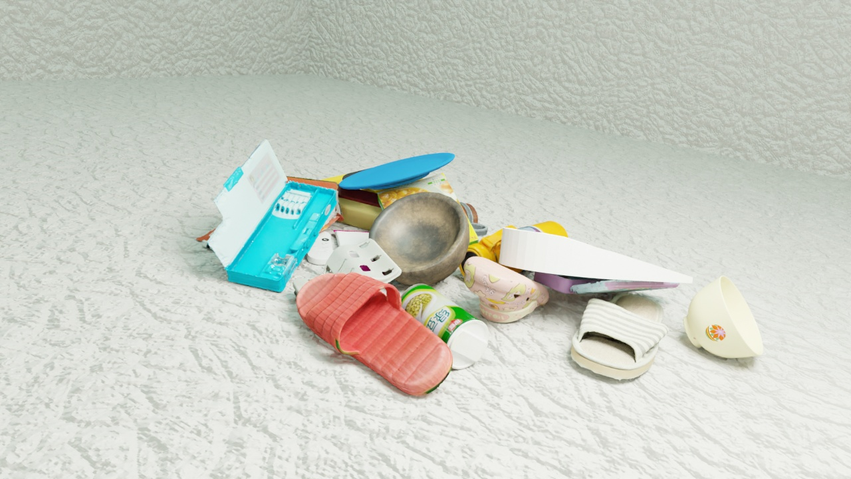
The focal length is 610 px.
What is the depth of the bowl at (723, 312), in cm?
87.1
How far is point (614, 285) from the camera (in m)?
0.956
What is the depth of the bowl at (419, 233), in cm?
97.5
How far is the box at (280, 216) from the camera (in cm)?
96.2
